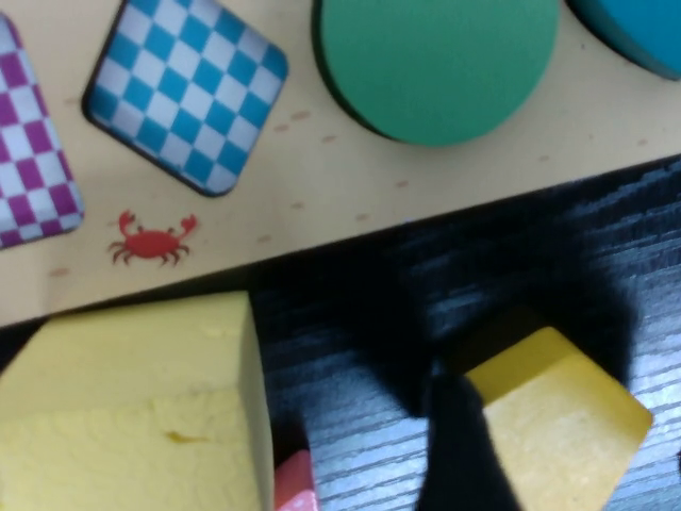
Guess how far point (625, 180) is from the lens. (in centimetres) approx. 11.8 cm
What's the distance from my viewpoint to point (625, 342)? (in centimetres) approx. 12.8 cm
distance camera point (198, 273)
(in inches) approx. 4.2 in
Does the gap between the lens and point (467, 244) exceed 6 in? no
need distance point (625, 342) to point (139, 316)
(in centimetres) approx. 9.2 cm
